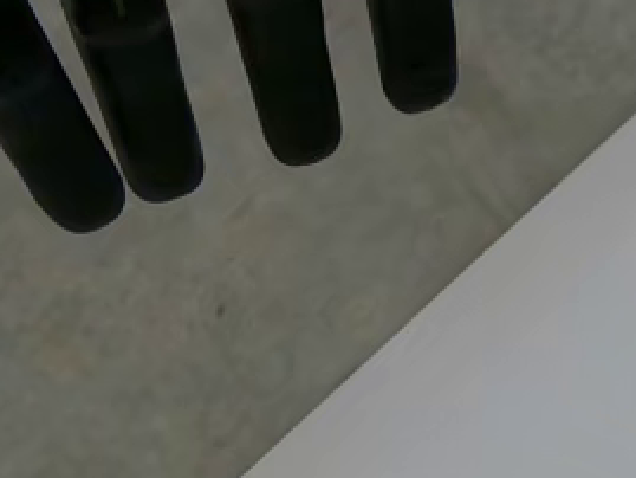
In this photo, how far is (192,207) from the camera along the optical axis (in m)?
0.663

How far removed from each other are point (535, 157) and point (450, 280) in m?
0.115

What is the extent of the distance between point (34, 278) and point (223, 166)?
0.147 m

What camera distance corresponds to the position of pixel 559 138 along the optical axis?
717 mm

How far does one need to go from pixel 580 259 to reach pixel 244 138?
251mm

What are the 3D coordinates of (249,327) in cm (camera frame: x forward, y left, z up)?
(67.5, 4.9, -6.5)

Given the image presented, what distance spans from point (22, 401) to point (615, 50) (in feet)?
1.665

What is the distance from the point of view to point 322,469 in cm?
56.5

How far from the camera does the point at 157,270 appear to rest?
660mm

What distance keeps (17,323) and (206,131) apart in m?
0.182

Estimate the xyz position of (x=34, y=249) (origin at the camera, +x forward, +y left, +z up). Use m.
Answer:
(0.643, 0.187, -0.009)

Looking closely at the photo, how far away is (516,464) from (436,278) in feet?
1.020

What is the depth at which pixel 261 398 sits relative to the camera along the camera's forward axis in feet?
2.224

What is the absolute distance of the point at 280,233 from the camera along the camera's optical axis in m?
0.676

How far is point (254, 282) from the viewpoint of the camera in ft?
2.211

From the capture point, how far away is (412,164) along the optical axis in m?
0.694

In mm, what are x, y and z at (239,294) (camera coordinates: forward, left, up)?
(672, 55, -41)

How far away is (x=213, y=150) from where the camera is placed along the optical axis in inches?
26.14
